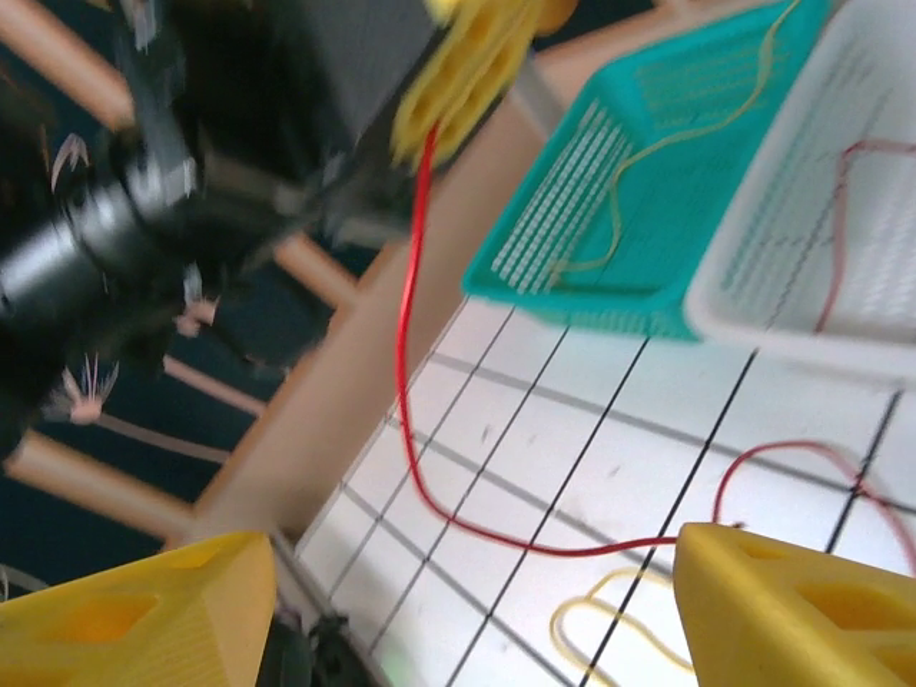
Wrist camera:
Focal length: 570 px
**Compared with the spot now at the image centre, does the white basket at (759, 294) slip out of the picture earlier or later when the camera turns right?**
later

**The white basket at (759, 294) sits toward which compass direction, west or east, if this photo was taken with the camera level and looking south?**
west

